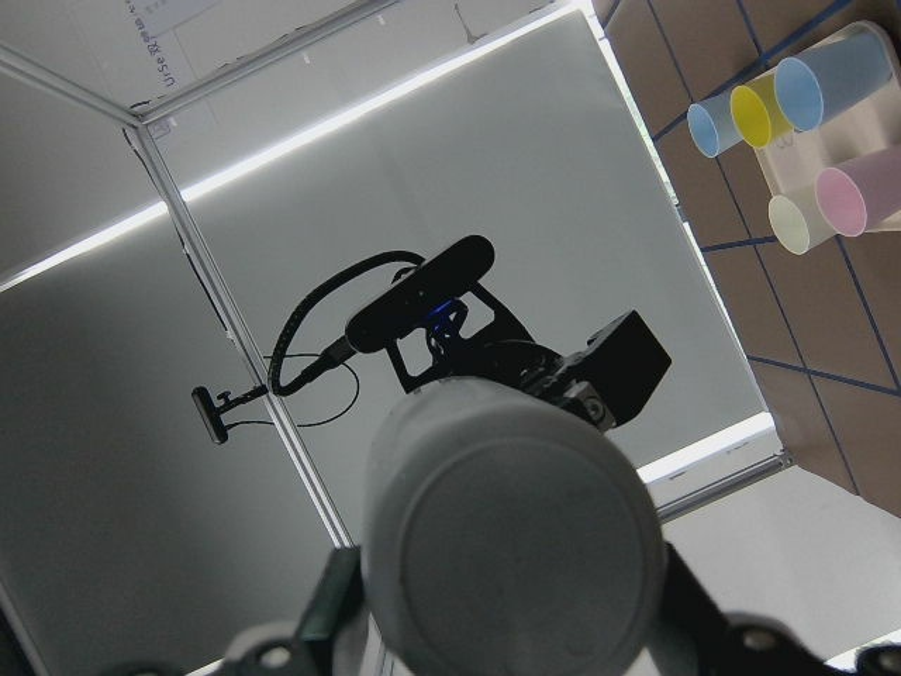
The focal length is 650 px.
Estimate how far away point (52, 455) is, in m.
2.22
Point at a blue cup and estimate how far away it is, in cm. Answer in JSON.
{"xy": [821, 80], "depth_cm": 61.6}
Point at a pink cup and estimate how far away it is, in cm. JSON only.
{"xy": [859, 190], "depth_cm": 63.0}
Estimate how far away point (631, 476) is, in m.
0.13
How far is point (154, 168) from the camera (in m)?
1.31
